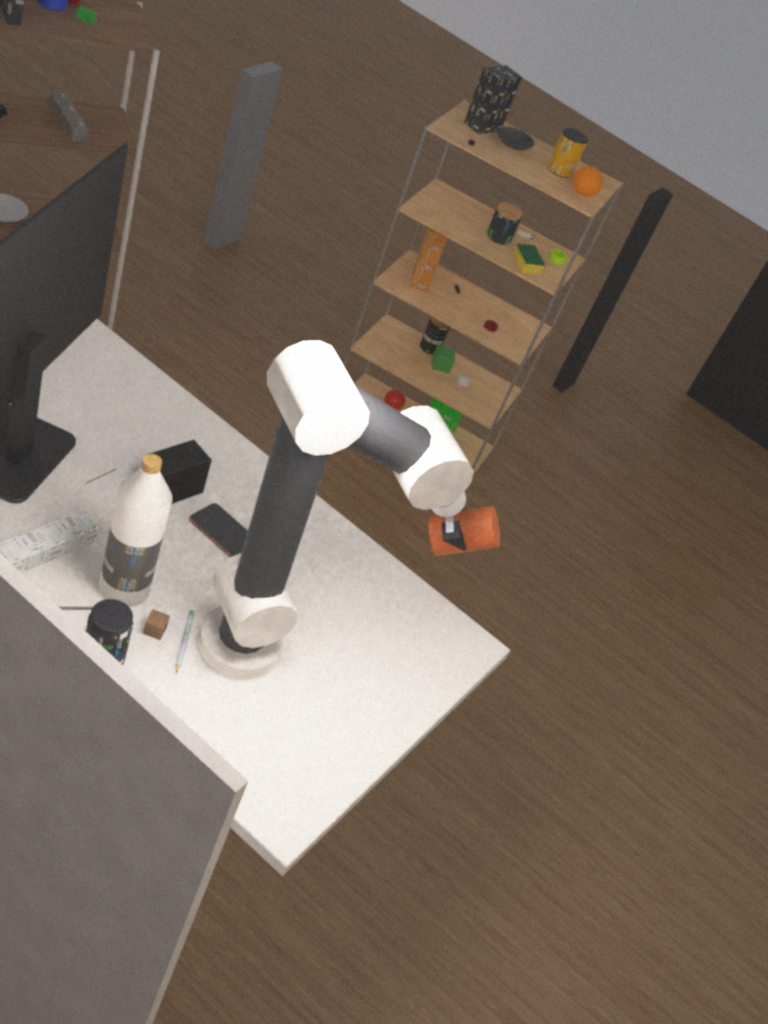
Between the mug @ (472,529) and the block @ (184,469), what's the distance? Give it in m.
They're about 0.55 m apart.
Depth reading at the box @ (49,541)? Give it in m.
Estimated at 2.04 m.
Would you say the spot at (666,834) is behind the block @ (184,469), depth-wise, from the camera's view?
Yes
